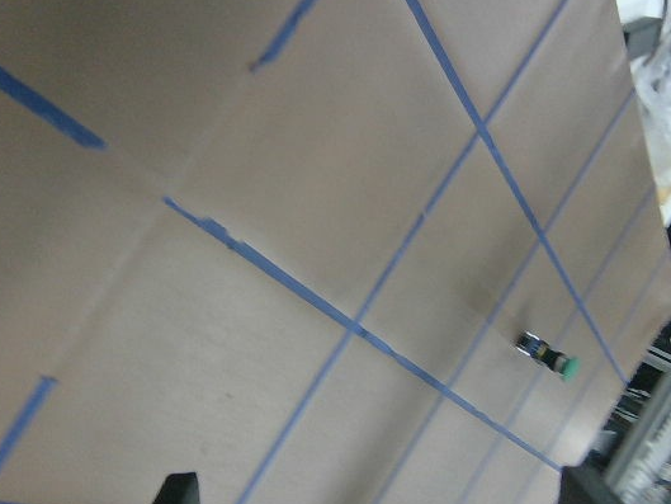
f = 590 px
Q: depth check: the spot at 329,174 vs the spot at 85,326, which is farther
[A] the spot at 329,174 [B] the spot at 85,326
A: [A]
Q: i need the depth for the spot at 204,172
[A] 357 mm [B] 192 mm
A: [A]
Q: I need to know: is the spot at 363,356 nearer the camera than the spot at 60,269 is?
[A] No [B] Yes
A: [A]
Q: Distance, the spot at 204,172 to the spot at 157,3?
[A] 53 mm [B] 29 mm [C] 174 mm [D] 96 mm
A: [D]
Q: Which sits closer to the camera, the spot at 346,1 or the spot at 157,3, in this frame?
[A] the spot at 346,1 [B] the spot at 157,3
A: [B]
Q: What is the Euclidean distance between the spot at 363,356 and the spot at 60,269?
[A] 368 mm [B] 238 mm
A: [B]
